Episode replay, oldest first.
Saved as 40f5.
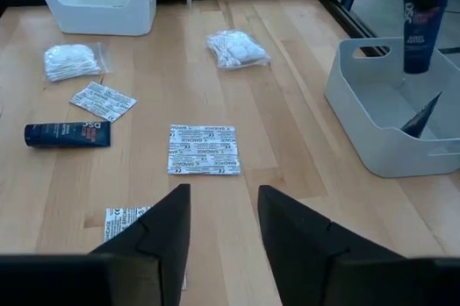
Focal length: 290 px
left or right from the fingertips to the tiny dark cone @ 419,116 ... Right
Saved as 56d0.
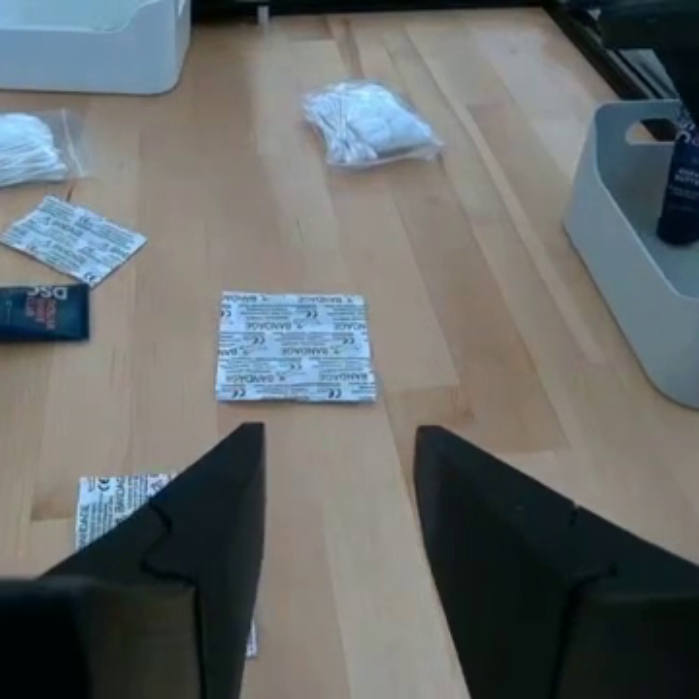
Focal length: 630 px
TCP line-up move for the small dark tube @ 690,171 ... Right: 0.242 meters and up: 0.021 meters
